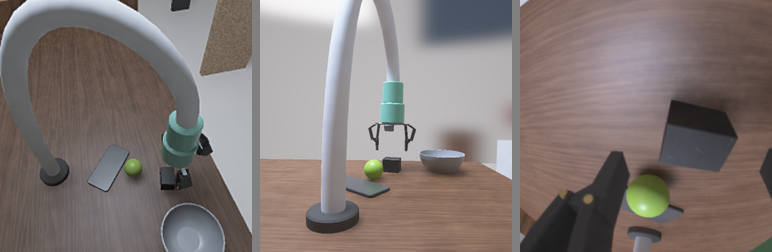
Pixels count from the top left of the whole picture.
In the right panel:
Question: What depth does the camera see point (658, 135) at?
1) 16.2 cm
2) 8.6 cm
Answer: 1) 16.2 cm

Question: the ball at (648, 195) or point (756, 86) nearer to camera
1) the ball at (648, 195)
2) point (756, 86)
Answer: 2) point (756, 86)

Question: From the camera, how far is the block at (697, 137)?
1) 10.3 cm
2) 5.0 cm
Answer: 1) 10.3 cm

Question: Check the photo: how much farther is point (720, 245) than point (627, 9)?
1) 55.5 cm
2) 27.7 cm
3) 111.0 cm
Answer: 2) 27.7 cm

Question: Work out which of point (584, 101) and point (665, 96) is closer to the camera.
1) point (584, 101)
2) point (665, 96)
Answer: 2) point (665, 96)

